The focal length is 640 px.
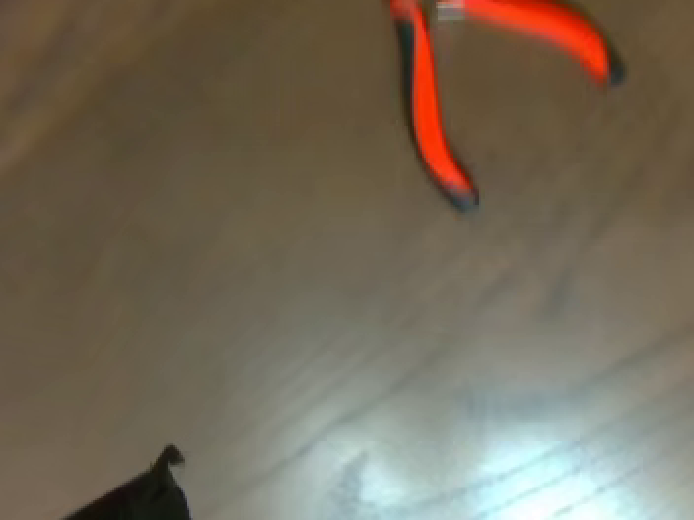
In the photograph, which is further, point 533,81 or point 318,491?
point 318,491

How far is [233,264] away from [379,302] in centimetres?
6.0

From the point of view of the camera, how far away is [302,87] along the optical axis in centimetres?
25.1

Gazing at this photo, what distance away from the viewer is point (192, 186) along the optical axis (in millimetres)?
262

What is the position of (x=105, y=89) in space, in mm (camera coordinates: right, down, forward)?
(-88, -63, 257)

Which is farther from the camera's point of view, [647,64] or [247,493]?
[247,493]

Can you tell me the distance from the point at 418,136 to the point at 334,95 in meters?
0.036

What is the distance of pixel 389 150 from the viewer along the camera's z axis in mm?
252

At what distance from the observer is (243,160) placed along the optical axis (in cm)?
25.8

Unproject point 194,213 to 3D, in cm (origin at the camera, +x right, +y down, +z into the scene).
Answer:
(-5.8, -1.8, 26.4)

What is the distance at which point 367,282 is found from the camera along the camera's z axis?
10.37 inches

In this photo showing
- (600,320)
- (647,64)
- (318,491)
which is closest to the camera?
(647,64)

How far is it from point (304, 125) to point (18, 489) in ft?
0.652

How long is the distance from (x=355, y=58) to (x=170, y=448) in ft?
0.588

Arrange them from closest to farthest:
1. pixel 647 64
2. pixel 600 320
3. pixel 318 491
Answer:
pixel 647 64, pixel 600 320, pixel 318 491

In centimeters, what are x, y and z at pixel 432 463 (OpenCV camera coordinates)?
(3.8, 9.0, 27.7)

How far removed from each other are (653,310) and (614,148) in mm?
71

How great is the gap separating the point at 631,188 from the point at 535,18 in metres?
0.077

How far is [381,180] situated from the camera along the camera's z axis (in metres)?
0.255

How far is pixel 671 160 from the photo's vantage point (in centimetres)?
24.3

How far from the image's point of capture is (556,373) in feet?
0.866

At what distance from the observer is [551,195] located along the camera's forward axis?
9.85 inches

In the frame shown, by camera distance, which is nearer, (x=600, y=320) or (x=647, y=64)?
(x=647, y=64)
